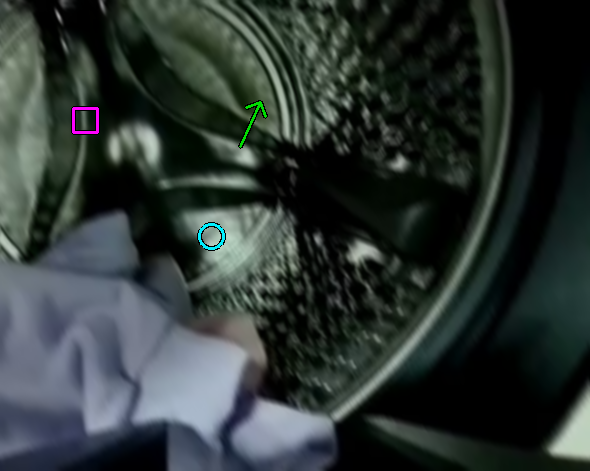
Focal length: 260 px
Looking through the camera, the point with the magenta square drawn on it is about twenty-eight centimetres away.
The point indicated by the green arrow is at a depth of forty-one centimetres.
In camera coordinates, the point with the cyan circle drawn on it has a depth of forty-two centimetres.
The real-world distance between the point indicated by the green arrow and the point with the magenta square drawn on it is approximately twenty-five centimetres.
